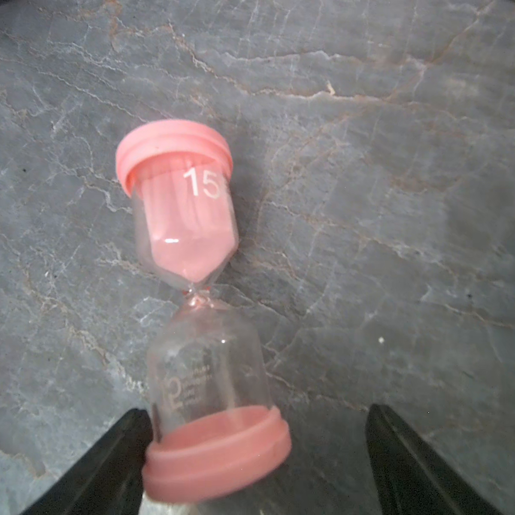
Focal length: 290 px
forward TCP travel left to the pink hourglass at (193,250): 28 millimetres
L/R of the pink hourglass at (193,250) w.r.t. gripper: left
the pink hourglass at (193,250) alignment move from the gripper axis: 23 millimetres left; 45 millimetres up
